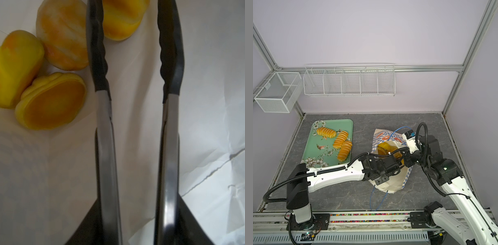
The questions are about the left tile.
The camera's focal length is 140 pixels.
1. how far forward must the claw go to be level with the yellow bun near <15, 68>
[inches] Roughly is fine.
Roughly 5 inches ahead of the tips.
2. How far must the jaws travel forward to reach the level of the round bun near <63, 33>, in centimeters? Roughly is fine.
15 centimeters or so.
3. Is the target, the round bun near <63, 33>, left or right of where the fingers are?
Easy: left.
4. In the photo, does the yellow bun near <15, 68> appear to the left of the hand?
yep
